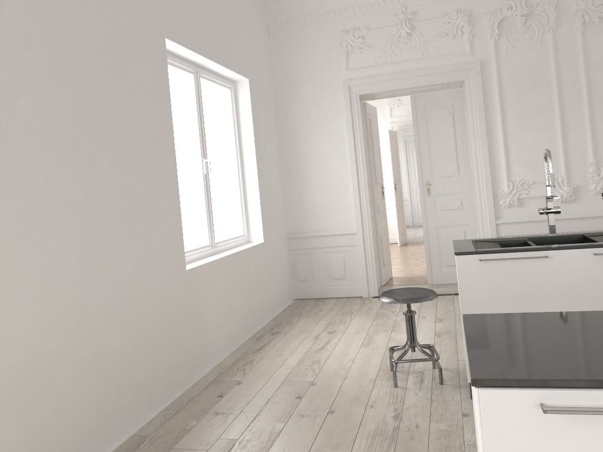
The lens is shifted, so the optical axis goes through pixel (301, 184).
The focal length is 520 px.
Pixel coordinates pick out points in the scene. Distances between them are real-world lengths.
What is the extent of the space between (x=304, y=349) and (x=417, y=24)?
3841 mm

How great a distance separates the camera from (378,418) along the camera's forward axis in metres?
2.98

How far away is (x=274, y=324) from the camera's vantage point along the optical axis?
5323mm

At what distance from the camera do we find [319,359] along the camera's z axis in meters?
4.10

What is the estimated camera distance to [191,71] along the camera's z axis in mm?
4714

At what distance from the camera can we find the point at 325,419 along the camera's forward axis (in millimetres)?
3029

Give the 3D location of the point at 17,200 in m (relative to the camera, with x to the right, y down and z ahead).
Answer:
(-1.33, 0.08, 2.45)

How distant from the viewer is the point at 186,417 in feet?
10.6

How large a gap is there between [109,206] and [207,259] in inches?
58.6

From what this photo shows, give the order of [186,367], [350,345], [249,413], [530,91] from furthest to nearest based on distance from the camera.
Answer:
1. [530,91]
2. [350,345]
3. [186,367]
4. [249,413]

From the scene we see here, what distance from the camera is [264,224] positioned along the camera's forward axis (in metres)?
5.68

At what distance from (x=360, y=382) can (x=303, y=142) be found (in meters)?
3.44

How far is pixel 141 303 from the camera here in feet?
10.9

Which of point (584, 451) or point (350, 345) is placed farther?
point (350, 345)

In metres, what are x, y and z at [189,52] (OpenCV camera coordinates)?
(-0.95, -1.12, 4.41)

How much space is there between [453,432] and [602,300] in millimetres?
1124

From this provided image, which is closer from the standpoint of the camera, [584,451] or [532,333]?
[584,451]

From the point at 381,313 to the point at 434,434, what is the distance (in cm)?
261

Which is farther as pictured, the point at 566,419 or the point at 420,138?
the point at 420,138

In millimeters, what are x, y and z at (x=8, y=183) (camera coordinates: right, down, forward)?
(-1354, -5, 2405)

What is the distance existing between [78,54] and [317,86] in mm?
3720

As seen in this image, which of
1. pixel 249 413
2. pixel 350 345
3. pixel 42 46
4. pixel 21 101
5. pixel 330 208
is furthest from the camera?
pixel 330 208

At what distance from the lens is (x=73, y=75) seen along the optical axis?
114 inches
